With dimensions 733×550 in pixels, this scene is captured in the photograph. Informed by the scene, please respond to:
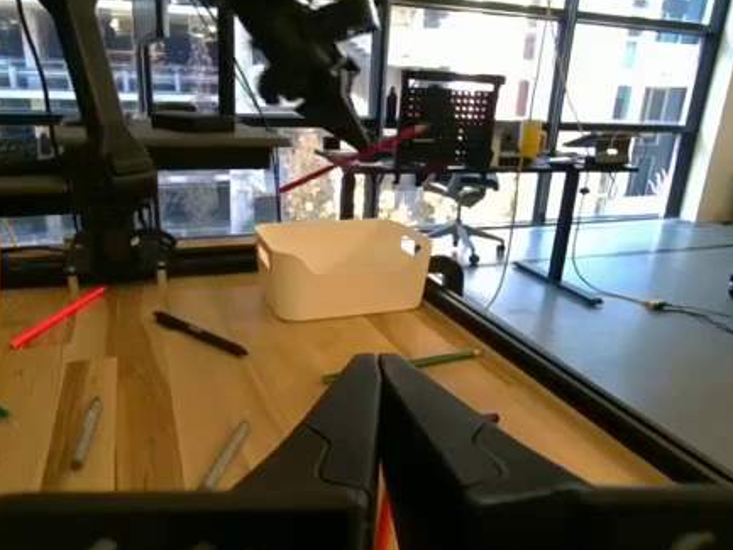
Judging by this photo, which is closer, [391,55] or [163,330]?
[163,330]

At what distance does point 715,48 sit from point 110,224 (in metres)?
5.235

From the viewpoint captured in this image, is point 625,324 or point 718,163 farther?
point 718,163

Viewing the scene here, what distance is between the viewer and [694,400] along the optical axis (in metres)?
2.118

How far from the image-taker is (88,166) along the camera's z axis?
2.124ft

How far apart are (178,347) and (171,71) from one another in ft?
10.044

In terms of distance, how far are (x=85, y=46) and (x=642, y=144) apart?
4849 millimetres

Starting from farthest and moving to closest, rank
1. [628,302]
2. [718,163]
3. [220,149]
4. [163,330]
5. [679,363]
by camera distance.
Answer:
[718,163]
[628,302]
[679,363]
[220,149]
[163,330]

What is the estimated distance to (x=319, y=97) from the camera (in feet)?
1.757

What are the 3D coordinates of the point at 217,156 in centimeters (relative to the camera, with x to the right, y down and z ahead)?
(-30.6, -24.3, 110.8)

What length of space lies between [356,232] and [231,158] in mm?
472

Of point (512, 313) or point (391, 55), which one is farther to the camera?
point (391, 55)

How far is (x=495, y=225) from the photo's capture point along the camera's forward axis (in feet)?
13.344

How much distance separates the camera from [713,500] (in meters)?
0.036

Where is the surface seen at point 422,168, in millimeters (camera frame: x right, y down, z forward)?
(252, -489, 2545)

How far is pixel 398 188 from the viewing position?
367.2 centimetres

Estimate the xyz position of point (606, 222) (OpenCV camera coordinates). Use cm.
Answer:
(201.4, -44.1, 475.0)

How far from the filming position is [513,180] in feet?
13.093

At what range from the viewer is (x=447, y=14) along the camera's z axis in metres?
3.720

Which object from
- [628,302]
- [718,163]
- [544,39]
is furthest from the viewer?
[718,163]

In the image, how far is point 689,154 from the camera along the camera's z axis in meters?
4.805

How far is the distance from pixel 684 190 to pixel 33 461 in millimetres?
5470

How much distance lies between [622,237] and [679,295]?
1268mm
